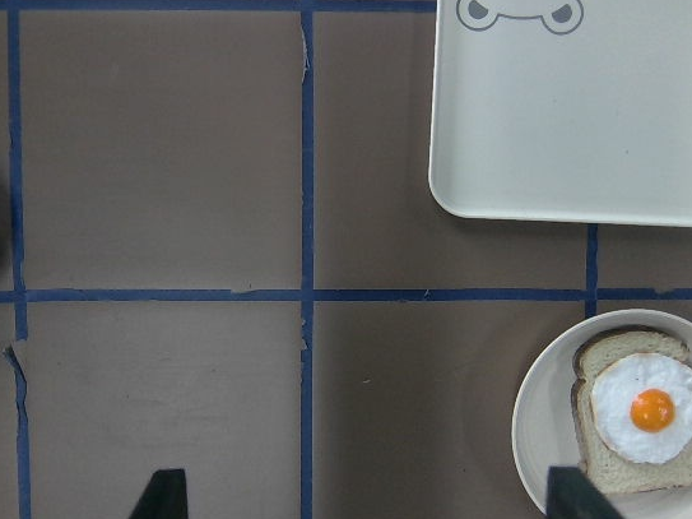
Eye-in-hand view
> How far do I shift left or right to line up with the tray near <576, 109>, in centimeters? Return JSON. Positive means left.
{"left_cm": -20}
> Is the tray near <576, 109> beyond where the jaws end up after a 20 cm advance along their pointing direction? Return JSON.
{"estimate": true}
